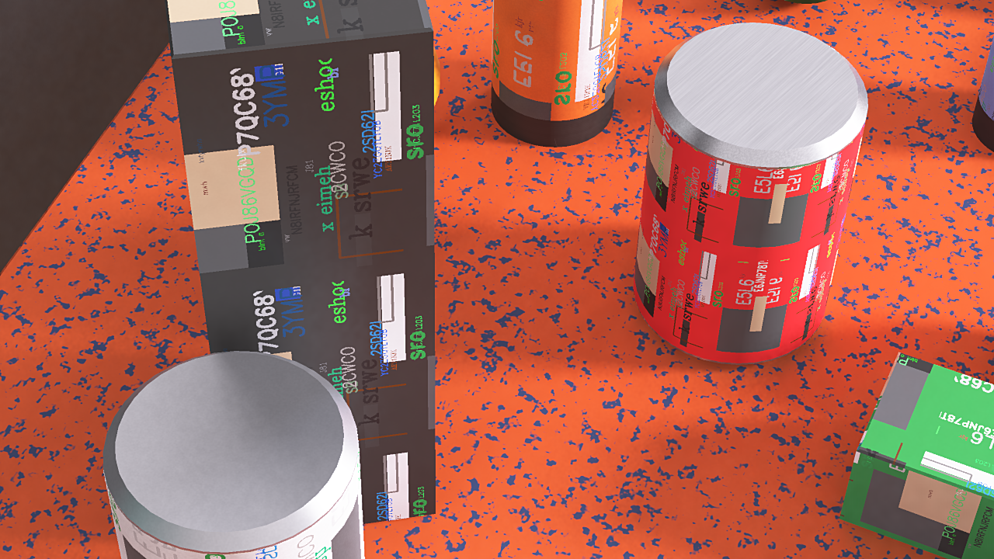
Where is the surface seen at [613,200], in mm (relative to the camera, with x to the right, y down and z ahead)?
(47, -32, 800)

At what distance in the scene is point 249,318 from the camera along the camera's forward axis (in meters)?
0.601

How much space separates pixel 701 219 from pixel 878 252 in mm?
124

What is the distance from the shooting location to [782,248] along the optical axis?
2.273ft

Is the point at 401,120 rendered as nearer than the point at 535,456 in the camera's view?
Yes

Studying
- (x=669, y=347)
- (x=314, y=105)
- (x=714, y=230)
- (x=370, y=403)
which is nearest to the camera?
(x=314, y=105)

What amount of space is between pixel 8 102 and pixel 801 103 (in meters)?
0.629

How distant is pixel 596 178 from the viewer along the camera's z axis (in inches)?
31.84

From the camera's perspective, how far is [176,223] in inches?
30.97

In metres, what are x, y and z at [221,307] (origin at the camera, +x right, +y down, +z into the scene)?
(-0.083, 0.008, 0.595)

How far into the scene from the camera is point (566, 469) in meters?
0.708

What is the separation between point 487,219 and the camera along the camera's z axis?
0.792 meters

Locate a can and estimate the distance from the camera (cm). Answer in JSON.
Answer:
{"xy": [745, 190], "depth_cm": 67.1}

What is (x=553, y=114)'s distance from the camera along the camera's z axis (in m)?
0.807

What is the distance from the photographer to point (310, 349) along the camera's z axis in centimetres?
61.7

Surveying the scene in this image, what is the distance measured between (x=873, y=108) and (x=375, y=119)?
1.147ft

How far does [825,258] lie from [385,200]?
0.670 feet

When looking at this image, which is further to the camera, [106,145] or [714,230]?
[106,145]
